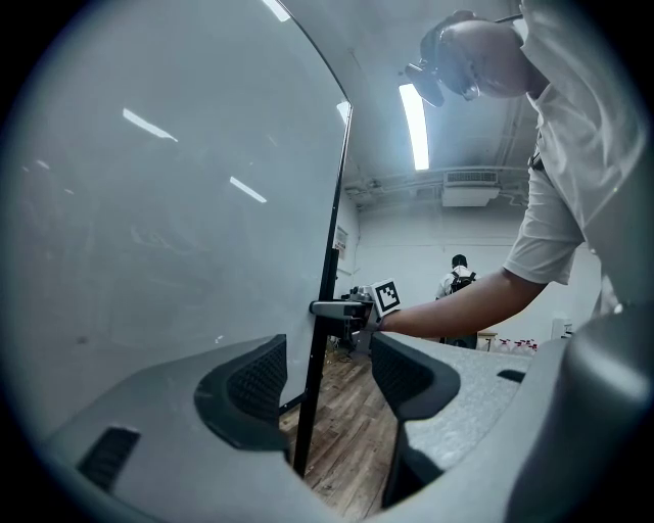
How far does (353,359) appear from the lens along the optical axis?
7.712 ft

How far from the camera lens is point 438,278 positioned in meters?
2.575

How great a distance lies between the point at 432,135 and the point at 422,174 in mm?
716

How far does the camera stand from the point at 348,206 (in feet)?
10.845

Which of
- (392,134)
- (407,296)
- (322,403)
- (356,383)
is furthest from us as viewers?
(407,296)

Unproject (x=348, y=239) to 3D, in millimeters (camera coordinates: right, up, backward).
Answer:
(414, 441, -3303)

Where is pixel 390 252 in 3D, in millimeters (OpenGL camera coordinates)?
(1309, 152, -3187)

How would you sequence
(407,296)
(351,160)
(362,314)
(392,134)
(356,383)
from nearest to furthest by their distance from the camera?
(362,314), (356,383), (392,134), (351,160), (407,296)

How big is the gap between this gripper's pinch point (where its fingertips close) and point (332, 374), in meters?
2.214

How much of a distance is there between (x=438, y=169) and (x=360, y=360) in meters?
3.396

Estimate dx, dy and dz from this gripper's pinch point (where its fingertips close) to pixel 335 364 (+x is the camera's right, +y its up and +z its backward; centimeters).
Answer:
(8.1, -153.8, -198.3)

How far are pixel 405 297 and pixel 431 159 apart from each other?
8.741 feet

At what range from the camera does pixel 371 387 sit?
59.81 inches

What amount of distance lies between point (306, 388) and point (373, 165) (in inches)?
125.83

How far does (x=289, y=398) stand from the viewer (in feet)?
0.773

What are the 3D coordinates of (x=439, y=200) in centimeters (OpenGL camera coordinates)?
(239.5, 129.1, -283.4)

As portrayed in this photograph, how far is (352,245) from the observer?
3441 millimetres

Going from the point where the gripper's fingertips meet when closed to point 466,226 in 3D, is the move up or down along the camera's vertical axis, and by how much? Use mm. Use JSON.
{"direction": "up", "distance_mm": 729}

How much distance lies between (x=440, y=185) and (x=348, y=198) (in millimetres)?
1901

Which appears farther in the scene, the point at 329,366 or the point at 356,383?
the point at 329,366

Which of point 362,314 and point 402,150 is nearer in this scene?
point 362,314

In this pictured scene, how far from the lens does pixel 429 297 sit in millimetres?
2575

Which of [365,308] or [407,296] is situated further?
[407,296]

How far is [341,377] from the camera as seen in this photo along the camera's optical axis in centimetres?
172.3

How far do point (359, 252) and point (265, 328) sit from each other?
3467 millimetres

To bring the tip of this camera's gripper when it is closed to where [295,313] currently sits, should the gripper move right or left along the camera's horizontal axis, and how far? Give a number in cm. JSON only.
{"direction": "left", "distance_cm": 6.7}

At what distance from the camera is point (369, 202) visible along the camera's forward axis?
3.521 meters
